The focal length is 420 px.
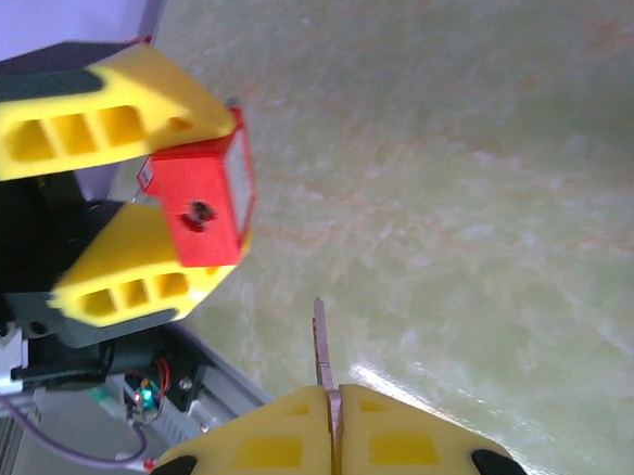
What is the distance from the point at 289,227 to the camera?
1.345 feet

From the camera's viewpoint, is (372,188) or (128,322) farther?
(372,188)

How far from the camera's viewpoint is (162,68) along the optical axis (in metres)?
0.126

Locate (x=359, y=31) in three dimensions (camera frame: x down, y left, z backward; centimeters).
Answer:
(-18.9, -3.9, -38.7)

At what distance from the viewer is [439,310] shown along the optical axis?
0.307m

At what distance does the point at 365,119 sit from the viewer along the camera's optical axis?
0.370m

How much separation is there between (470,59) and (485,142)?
6.9cm

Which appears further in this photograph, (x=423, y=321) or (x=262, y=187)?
(x=262, y=187)

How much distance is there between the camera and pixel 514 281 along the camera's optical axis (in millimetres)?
277

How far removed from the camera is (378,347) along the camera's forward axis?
0.334 metres

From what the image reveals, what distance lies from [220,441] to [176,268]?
0.271 feet

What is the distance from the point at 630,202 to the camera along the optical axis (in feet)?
0.797

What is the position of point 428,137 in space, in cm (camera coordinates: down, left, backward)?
(-7.9, -8.7, -33.0)

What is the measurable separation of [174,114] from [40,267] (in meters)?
0.074

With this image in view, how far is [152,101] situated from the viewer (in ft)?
0.374

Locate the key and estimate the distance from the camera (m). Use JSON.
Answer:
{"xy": [320, 343], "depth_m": 0.102}

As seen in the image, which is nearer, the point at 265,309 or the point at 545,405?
the point at 545,405

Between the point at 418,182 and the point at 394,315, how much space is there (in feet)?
0.345
